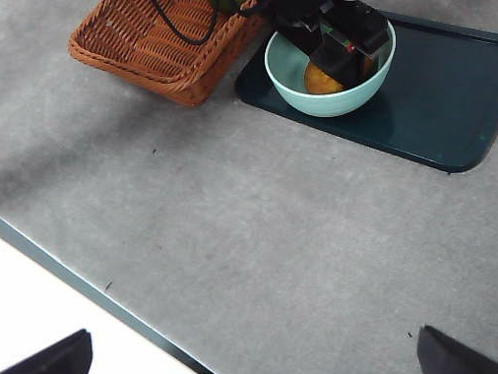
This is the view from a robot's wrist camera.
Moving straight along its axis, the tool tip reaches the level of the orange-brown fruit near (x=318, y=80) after 33.8 cm.
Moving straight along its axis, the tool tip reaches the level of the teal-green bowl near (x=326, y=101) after 31.0 cm.
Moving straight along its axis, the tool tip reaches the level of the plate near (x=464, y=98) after 33.0 cm.
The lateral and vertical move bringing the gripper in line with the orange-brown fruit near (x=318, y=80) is 5.9 cm right and 5.7 cm up.
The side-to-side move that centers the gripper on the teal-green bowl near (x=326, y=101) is 6.4 cm right.
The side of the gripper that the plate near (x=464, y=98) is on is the right.
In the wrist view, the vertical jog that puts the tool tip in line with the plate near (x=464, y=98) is 4.0 cm up.
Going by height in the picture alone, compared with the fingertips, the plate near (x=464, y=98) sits higher.
